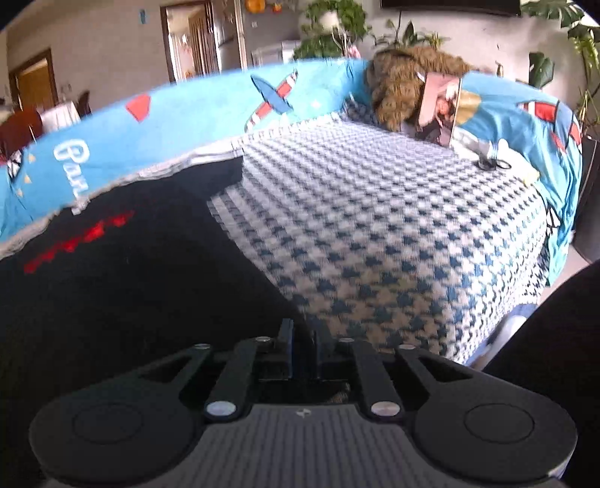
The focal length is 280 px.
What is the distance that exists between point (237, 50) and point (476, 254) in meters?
2.420

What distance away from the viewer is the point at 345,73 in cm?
63.4

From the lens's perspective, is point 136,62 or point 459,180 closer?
point 459,180

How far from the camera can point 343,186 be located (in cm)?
34.6

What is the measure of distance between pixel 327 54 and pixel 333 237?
1654mm

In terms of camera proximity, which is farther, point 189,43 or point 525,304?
point 189,43

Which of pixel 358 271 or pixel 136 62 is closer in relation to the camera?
pixel 358 271

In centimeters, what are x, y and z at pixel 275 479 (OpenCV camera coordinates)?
(-0.5, 3.7, 3.7)

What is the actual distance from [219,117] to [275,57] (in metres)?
1.508

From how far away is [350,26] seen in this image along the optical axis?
1297 mm

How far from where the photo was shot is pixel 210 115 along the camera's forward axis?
0.532 m

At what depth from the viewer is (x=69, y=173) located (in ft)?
1.354

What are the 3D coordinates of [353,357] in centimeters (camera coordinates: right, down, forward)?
(1.6, 3.0, 8.4)

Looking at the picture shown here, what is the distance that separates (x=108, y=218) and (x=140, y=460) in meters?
0.420

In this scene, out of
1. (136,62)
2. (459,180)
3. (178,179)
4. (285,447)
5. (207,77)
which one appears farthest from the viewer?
(136,62)

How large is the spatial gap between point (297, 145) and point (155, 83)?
3.998 metres

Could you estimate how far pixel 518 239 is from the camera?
278 millimetres

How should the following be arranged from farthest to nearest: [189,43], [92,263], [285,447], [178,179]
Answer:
[189,43] → [178,179] → [92,263] → [285,447]

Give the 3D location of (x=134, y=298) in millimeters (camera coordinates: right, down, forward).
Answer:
(-156, 35, 226)

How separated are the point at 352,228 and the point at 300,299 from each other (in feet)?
0.329

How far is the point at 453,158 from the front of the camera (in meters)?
0.399

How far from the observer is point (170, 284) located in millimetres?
235

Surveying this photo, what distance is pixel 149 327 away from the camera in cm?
19.9
